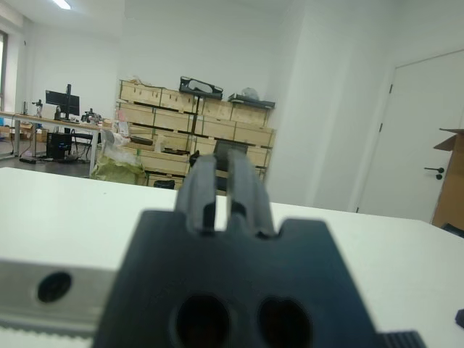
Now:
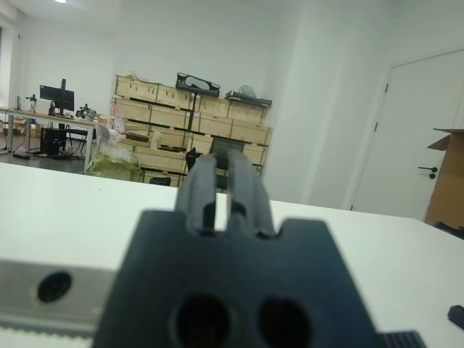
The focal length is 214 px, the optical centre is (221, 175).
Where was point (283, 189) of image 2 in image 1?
[288, 191]
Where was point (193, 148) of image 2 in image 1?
[196, 151]
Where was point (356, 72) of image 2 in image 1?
[359, 73]
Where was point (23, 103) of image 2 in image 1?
[29, 108]
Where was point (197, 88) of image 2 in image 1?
[200, 92]
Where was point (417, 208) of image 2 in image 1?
[424, 209]
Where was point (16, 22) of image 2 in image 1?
[22, 28]
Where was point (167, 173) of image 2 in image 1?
[171, 176]
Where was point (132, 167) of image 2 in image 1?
[136, 171]
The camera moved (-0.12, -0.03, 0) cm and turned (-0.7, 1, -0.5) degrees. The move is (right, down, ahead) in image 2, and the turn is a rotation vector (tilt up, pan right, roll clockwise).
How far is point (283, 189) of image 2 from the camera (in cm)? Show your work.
In image 1: (288, 191)
Lens distortion: small
Without the rotation = (288, 191) rotated by (0.7, -1, 0.5) degrees = (284, 189)
Parallax in x = 284 − 283 = 1 px, too small to triangulate
Depth by eye ≈ 269.8 cm
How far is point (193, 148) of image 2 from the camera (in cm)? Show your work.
In image 1: (196, 151)
Lens distortion: small
Without the rotation = (196, 151) rotated by (0.7, -1, 0.5) degrees = (192, 148)
Parallax in x = 192 − 193 = -1 px, too small to triangulate
Depth by eye ≈ 268.7 cm
